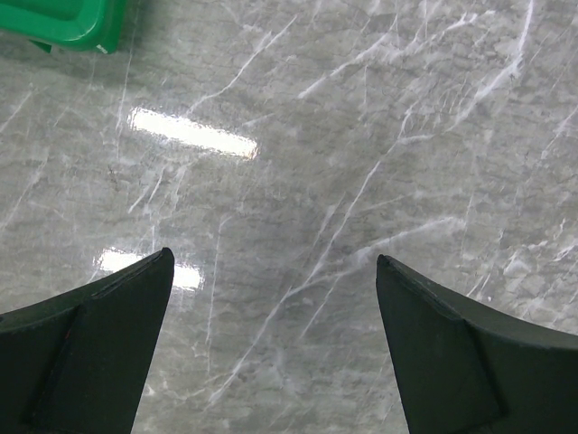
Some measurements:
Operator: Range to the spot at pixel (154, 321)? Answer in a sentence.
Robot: The z-distance from the camera to the spot at pixel (154, 321) is 130 millimetres.
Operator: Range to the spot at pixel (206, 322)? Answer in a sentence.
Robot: The z-distance from the camera to the spot at pixel (206, 322) is 270 millimetres.
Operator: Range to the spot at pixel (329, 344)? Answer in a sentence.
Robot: The z-distance from the camera to the spot at pixel (329, 344) is 284 millimetres.
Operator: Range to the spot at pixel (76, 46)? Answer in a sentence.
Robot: The z-distance from the camera to the spot at pixel (76, 46) is 187 millimetres.
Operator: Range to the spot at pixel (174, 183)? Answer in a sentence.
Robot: The z-distance from the camera to the spot at pixel (174, 183) is 256 millimetres.
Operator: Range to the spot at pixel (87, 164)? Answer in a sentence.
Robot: The z-distance from the camera to the spot at pixel (87, 164) is 247 millimetres.
